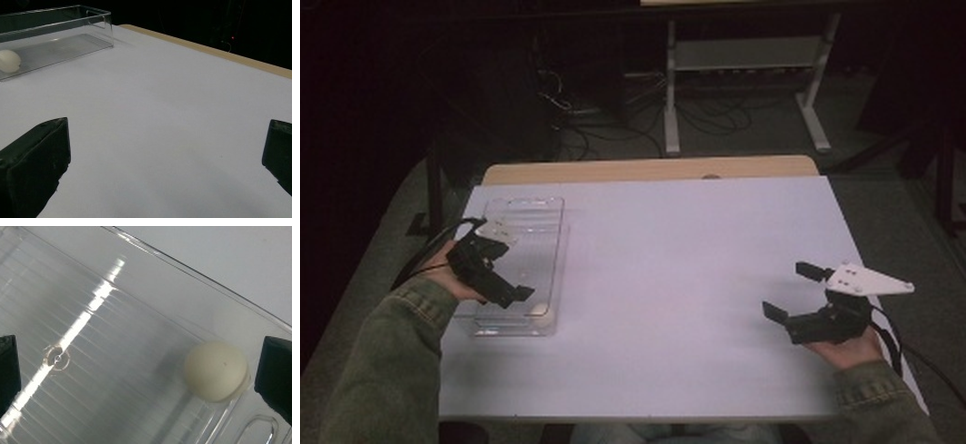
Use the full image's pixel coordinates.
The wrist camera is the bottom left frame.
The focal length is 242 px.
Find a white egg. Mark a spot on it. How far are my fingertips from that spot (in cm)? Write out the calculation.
Where the fingertips would meet: pixel (137, 341), depth ≈ 11.2 cm
White egg: pixel (216, 370), depth ≈ 15.1 cm
Forward = object depth - fingertip depth = 15.1 - 11.2 = 3.9 cm
Right of the fingertips ≈ 5.3 cm
Down from the fingertips ≈ 2.1 cm
Total distance = √(forward² + right² + down²) = √(3.9² + 5.3² + 2.1²) = 6.9 cm
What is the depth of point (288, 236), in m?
0.199
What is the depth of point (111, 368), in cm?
18.6
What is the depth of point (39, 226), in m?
0.225
